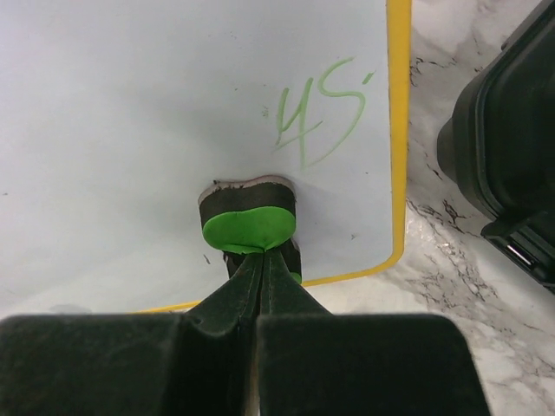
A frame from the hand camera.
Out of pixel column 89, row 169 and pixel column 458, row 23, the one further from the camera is pixel column 458, row 23.
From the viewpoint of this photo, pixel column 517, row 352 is 22.2 cm away.
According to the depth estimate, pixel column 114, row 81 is 10.6 cm from the camera.
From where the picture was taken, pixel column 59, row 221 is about 15.4 cm away.
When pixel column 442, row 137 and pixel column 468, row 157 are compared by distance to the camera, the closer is pixel column 468, row 157.
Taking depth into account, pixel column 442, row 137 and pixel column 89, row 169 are 18.5 cm apart.
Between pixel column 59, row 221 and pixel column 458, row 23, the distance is 24.4 cm.
